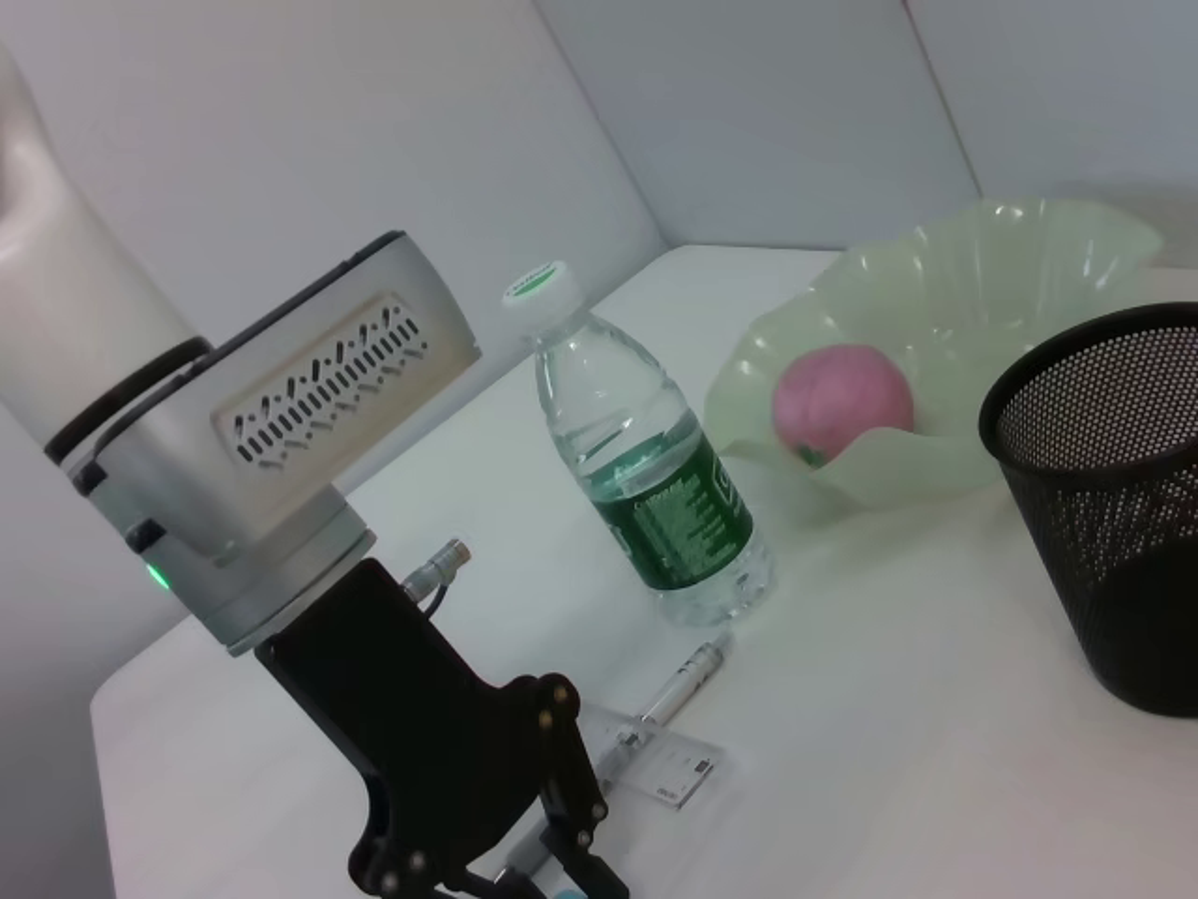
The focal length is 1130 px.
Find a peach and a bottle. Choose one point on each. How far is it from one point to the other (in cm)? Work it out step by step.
Peach: at (843, 403), depth ≈ 53.0 cm
Bottle: at (646, 469), depth ≈ 48.4 cm
Offset in the image plane ≈ 9.8 cm
Depth offset = 53.0 − 48.4 = 4.6 cm
Distance = √(offset in the image plane² + depth offset²) = √(9.8² + 4.6²) = 10.8 cm
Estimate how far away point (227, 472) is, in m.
0.302
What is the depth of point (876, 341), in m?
0.633
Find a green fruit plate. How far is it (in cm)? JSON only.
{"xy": [1011, 261], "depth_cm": 59.2}
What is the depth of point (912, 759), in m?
0.402
